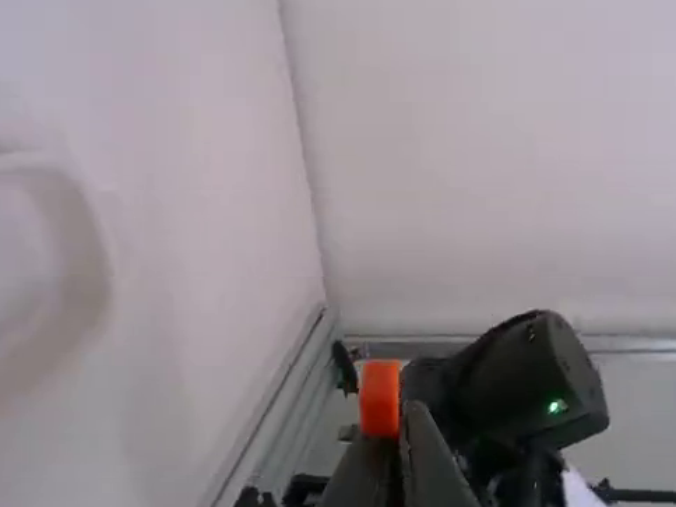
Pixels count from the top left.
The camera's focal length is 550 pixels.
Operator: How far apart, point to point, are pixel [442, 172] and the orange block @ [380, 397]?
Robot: About 83.6 cm
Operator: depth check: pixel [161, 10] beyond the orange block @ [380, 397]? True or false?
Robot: True
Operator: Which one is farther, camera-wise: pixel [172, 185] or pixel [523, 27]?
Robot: Pixel [523, 27]
